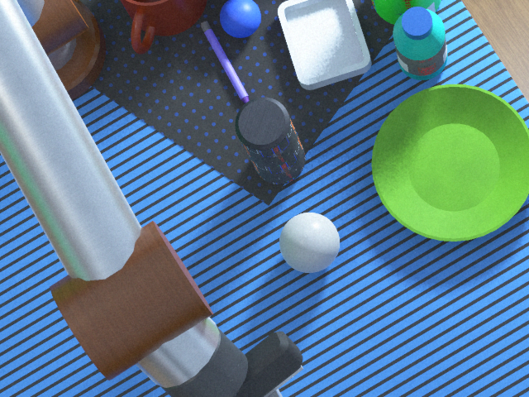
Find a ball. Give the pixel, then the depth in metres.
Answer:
(309, 242), 1.696 metres

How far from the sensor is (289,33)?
5.899ft

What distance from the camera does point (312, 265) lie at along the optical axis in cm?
170.7

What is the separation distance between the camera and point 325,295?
1.74 m

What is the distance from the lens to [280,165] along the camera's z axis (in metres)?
1.71

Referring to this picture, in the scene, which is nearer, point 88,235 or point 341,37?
point 88,235

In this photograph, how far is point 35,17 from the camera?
169.4 centimetres

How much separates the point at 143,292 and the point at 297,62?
519 millimetres

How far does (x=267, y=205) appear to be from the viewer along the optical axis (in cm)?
177.4

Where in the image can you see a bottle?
[420,43]

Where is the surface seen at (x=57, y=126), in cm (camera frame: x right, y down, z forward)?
(-15.9, -5.5, 133.4)

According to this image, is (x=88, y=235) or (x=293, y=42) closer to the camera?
(x=88, y=235)

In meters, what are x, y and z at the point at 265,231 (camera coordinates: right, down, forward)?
(0.001, 0.033, 1.767)

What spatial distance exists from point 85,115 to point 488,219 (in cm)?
43.7

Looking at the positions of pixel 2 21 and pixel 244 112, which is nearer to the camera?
pixel 2 21

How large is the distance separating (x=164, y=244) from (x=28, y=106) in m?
0.15

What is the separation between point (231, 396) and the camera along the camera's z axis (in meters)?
1.40

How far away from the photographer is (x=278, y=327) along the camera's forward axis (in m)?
1.74

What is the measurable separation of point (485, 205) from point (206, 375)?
46.0 centimetres
